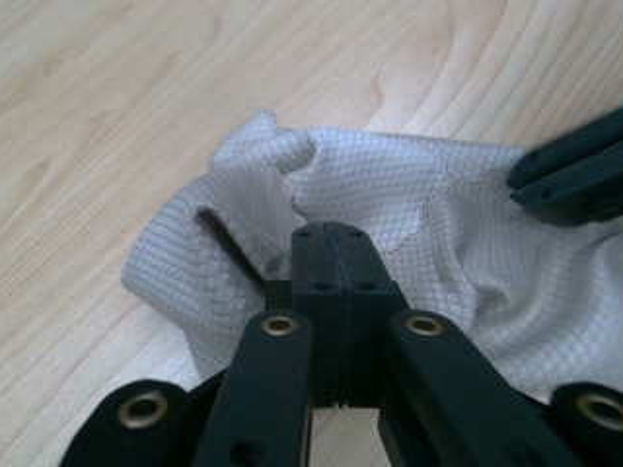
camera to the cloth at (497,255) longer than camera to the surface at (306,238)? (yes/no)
yes
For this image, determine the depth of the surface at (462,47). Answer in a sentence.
That's 19.6 centimetres.
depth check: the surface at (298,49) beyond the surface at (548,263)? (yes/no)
yes
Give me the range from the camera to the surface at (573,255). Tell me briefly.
Approximately 12.8 centimetres.
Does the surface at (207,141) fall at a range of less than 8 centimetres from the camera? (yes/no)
no
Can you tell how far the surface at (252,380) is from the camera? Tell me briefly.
Roughly 5.9 centimetres.
